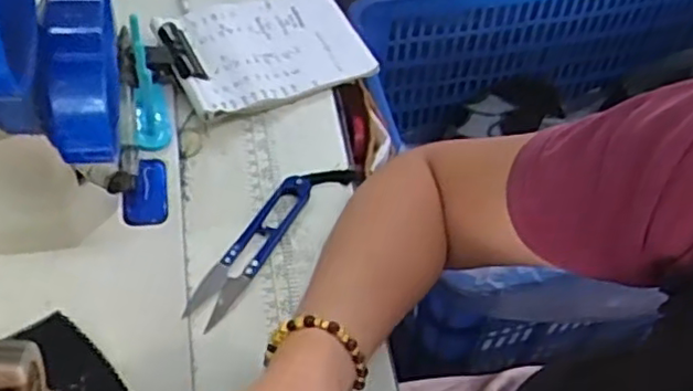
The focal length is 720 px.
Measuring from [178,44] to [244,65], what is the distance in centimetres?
5.4

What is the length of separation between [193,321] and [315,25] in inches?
10.87

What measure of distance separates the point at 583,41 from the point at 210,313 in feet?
2.720

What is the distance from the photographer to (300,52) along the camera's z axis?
57.2 cm

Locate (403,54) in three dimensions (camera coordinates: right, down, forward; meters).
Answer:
(0.082, -0.204, 1.038)

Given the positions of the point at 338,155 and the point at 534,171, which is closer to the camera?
the point at 534,171

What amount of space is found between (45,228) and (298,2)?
11.41 inches

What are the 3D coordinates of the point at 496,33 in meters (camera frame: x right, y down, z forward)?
(0.213, -0.230, 1.020)

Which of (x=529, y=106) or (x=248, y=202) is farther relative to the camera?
(x=529, y=106)

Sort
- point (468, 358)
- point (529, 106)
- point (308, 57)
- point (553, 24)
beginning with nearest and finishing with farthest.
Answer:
point (308, 57), point (468, 358), point (553, 24), point (529, 106)

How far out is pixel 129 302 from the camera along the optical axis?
1.427 feet

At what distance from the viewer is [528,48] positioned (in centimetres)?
105.7

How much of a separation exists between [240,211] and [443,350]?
43.1 cm

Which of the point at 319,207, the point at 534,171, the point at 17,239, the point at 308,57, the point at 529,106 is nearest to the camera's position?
the point at 534,171

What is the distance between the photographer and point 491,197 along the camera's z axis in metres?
0.402

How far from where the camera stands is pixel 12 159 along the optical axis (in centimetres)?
37.7

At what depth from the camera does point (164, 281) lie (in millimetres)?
452

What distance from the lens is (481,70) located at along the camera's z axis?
42.57 inches

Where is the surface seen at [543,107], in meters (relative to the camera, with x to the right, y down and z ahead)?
(0.320, -0.142, 1.164)

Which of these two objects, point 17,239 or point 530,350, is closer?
point 17,239

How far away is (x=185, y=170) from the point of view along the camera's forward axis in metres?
0.510

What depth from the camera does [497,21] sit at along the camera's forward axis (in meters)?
1.008

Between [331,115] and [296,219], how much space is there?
10.3 cm
